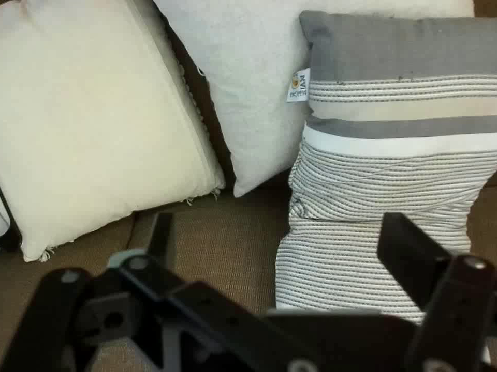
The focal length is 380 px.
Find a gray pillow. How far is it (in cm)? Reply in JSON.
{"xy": [421, 83], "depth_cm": 45.1}
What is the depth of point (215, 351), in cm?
8.0
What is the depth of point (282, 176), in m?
0.78
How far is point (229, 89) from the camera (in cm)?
57.8
